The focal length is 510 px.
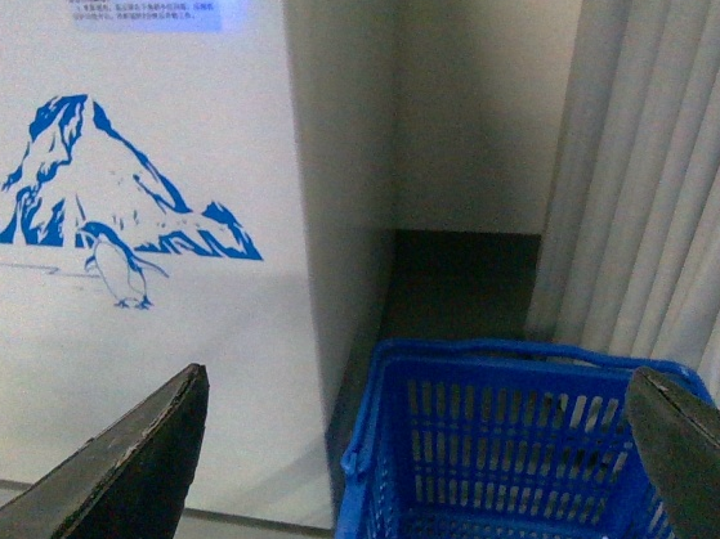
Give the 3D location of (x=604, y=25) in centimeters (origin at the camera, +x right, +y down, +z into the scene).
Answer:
(30.2, -30.2, 62.0)

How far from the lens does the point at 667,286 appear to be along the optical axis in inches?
20.73

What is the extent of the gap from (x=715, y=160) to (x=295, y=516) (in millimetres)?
588

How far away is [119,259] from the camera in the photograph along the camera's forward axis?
423mm

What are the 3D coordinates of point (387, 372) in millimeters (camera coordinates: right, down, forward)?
(29, 109, 540)

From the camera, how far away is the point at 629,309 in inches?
23.98

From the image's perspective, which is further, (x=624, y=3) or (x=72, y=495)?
(x=624, y=3)

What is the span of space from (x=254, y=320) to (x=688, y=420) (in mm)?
384

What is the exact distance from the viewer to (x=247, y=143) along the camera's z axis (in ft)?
1.139

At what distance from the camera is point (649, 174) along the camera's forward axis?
1.805 feet

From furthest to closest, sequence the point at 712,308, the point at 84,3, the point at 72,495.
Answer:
the point at 712,308 > the point at 84,3 > the point at 72,495

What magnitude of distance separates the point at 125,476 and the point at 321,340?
1.280 feet

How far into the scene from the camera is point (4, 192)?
1.321 ft

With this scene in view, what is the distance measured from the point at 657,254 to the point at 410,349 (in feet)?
0.942

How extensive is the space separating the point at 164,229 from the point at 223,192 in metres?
0.064

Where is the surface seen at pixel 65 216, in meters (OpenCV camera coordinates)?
(-0.232, -0.042, 0.406)

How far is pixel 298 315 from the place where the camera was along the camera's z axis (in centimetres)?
43.0

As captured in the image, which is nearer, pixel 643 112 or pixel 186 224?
pixel 186 224

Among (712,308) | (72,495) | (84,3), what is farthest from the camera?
(712,308)

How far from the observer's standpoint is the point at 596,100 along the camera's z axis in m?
0.662

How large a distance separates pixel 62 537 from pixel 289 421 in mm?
475

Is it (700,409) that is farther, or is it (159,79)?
(159,79)

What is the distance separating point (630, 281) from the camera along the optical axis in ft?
1.963
